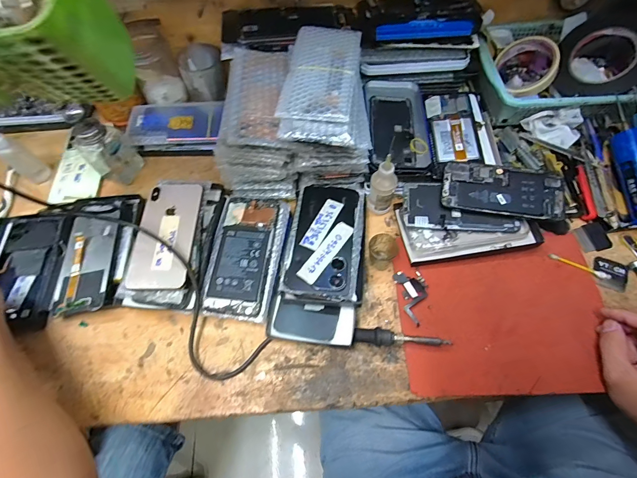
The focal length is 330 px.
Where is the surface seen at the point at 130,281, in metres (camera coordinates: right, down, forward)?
(-0.232, 0.052, 0.404)

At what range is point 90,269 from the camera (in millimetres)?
437

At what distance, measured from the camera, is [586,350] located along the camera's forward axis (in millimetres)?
382

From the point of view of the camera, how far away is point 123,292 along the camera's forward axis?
0.407m

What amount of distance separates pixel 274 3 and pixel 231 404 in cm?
57.1

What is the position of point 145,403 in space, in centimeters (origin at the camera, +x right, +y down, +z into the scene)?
(-20.2, 19.2, 38.3)

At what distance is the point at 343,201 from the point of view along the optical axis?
17.60 inches

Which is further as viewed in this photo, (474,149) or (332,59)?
(474,149)

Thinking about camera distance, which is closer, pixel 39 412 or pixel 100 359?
pixel 39 412

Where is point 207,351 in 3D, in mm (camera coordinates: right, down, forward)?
(-138, 140, 407)

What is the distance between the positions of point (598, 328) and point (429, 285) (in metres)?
0.193

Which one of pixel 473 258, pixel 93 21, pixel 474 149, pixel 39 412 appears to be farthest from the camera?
pixel 474 149

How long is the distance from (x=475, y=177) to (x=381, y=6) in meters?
0.278

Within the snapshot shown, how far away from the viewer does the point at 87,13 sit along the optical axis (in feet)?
0.627

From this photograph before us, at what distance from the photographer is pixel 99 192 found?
1.692 ft

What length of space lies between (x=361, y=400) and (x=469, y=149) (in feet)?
1.249

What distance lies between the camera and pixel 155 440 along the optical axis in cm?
52.5

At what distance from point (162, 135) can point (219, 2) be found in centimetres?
22.3

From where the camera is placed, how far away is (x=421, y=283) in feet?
1.402

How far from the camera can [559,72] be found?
0.499 m

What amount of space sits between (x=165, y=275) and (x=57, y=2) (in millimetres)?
301

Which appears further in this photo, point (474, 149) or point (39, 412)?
point (474, 149)

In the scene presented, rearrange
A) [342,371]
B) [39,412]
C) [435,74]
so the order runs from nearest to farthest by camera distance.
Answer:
[39,412]
[342,371]
[435,74]
